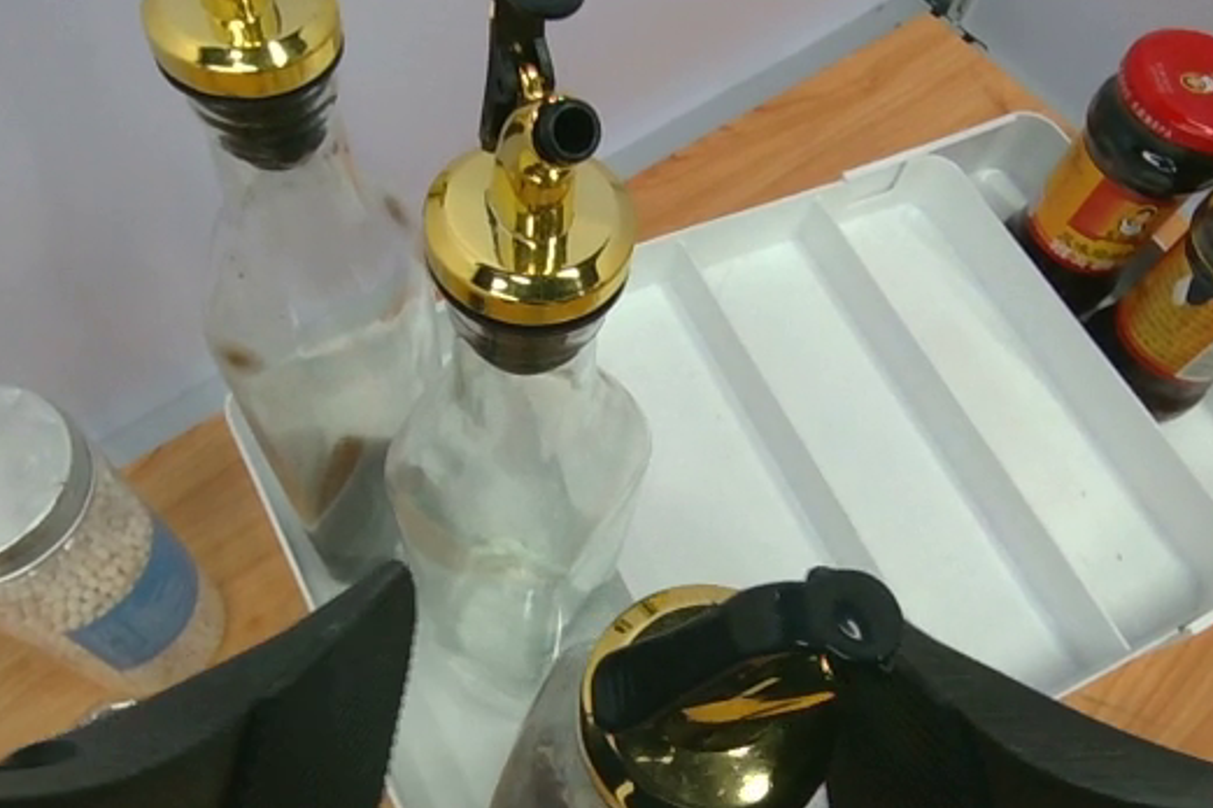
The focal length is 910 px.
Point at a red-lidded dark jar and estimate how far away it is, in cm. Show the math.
Position in the image: (1188, 101)
Edges: (1088, 113), (1180, 203)
Apparent size = sqrt((1180 - 1088)^2 + (203 - 113)^2) = 129 px
True size ≈ 5.7 cm
Distance from the camera = focal length * true size / apparent size = 910 * 5.7 / 129 = 40.2 cm
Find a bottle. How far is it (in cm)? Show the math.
Position in the image: (320, 306)
Edges: (213, 261), (390, 204)
Apparent size = sqrt((390 - 213)^2 + (261 - 204)^2) = 186 px
True size ≈ 4.4 cm
Distance from the camera = focal length * true size / apparent size = 910 * 4.4 / 186 = 21.5 cm
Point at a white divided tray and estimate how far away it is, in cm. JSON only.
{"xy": [867, 387], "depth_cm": 45.5}
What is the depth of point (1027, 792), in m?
0.071
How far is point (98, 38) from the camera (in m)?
0.285
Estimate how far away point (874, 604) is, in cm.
9.3
